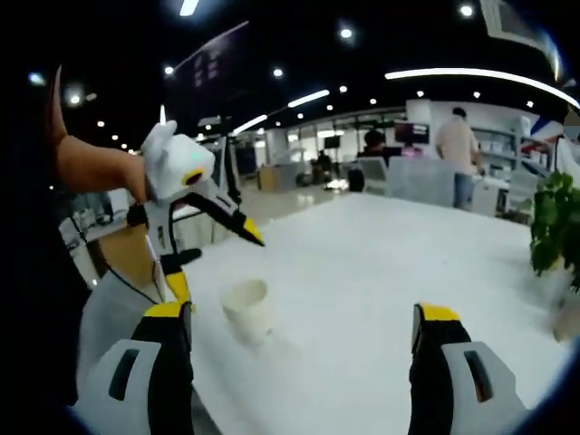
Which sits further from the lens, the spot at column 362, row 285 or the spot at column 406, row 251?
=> The spot at column 406, row 251
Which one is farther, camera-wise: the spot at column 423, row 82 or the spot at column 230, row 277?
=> The spot at column 423, row 82
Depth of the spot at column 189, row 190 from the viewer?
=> Roughly 0.200 m
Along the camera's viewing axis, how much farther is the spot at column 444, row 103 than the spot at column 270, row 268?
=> Roughly 2.550 m
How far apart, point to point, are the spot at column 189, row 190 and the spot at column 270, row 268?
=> Roughly 0.343 m
